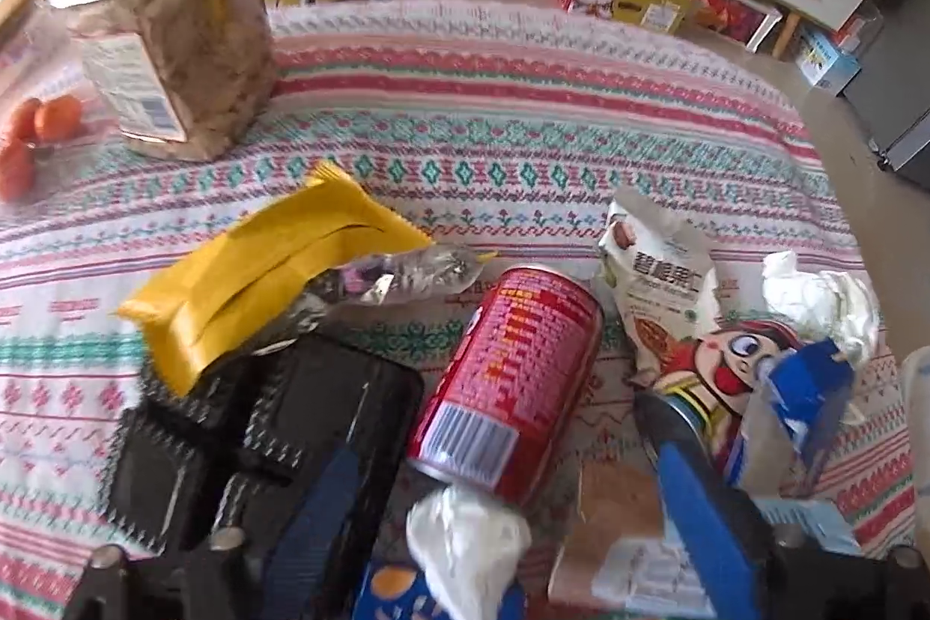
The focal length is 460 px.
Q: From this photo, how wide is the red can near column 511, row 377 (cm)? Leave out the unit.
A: 4.3
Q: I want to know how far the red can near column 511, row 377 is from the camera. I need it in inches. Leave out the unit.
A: 5.6
